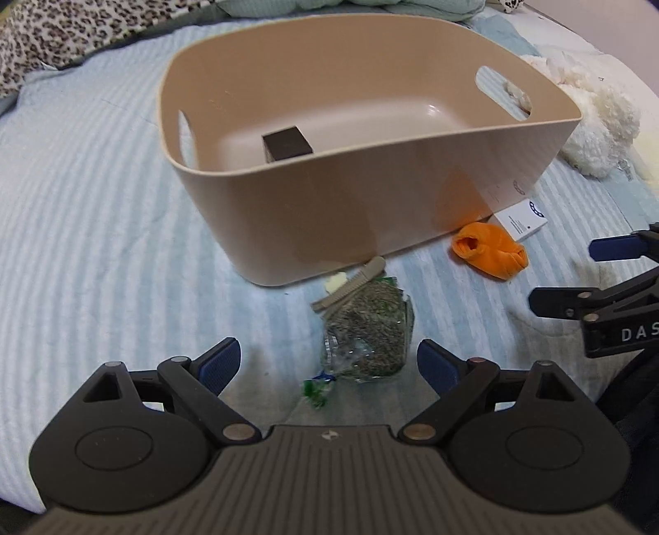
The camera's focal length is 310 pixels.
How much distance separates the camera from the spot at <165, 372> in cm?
8.4 cm
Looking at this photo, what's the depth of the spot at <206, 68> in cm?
19.7 cm
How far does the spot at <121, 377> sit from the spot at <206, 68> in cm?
24.1 cm
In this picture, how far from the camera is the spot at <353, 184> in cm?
12.8 cm
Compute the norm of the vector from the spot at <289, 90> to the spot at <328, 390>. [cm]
26.0 cm
